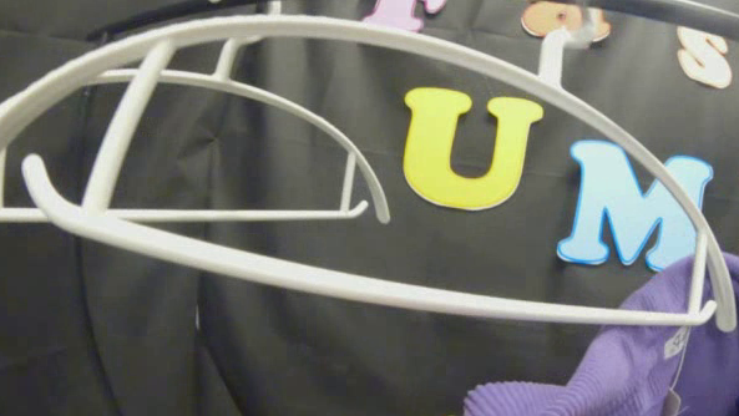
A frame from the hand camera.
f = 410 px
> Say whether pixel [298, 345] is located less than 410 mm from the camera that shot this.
no
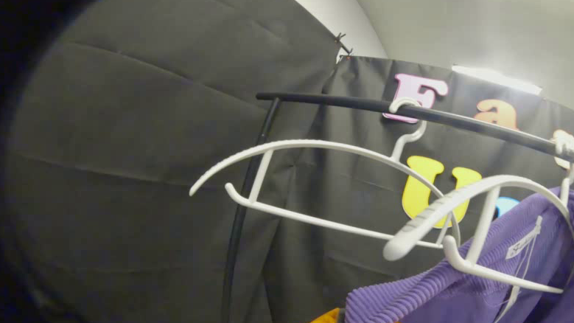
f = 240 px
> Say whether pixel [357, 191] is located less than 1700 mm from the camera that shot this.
yes
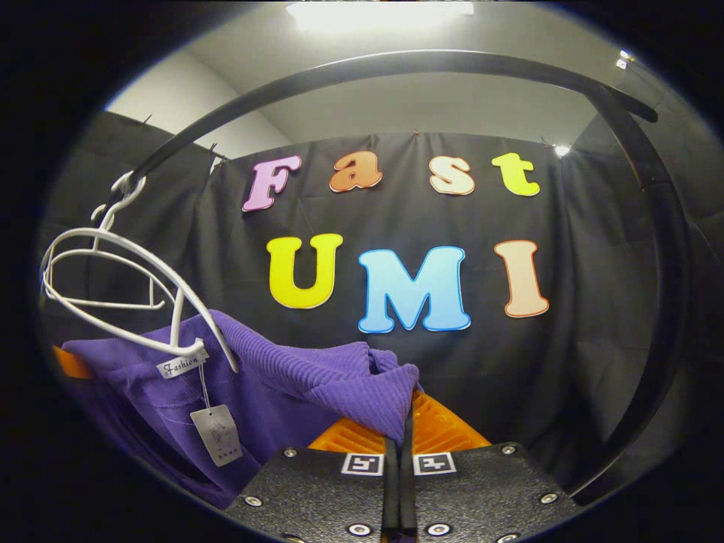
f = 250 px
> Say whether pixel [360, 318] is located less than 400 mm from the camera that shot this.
no
